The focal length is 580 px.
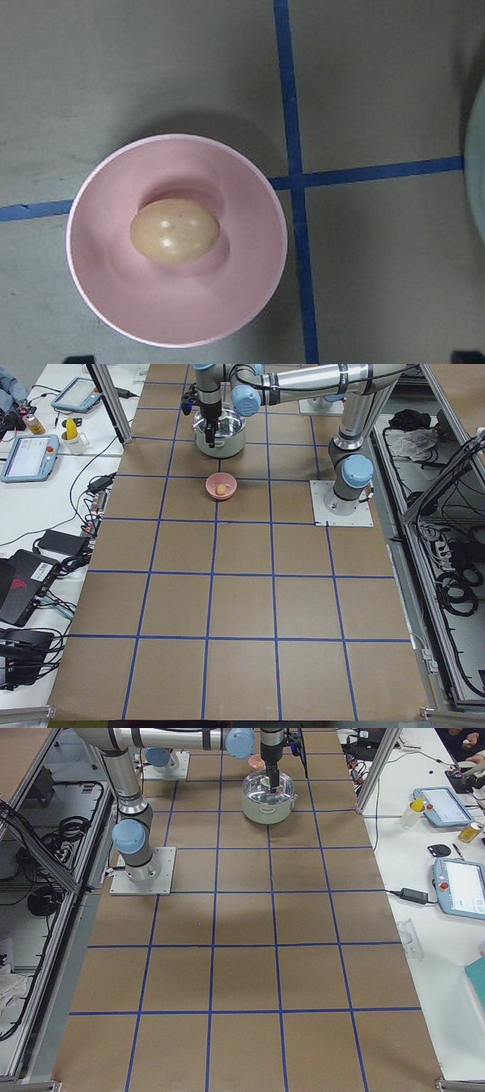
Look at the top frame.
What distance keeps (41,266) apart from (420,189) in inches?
10.82

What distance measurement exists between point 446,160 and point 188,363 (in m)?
0.238

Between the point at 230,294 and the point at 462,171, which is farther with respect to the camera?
the point at 462,171

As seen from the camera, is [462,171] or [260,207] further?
[462,171]

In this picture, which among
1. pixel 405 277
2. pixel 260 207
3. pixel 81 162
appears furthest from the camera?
pixel 405 277

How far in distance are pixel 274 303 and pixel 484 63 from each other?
0.225 metres

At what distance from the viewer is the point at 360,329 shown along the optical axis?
434 millimetres

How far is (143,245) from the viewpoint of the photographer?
0.365m

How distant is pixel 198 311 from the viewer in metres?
0.388

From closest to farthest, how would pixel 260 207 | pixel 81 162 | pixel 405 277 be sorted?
pixel 260 207
pixel 81 162
pixel 405 277

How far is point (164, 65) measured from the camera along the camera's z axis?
0.389 m

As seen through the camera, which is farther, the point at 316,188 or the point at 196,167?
the point at 316,188

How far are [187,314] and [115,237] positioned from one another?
7.1 centimetres

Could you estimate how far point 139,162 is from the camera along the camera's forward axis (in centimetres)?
37.6

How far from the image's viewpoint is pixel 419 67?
0.400 m

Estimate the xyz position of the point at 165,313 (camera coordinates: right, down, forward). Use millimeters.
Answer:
(-52, 88, 390)

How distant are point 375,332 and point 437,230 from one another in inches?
3.45

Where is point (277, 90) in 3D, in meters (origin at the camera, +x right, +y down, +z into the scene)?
(0.024, -0.063, 0.397)

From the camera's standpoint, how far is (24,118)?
38.9 centimetres

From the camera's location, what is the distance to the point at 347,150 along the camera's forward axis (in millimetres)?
408

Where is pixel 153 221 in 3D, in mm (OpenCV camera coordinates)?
(-56, 25, 360)

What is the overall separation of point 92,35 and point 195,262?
0.170 metres

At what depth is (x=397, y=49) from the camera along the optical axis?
15.60 inches
